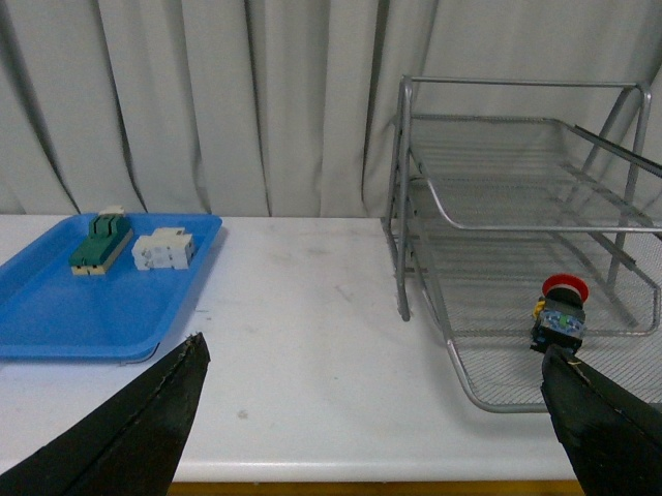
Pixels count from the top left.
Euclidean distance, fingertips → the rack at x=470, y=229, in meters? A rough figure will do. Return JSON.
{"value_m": 0.31}
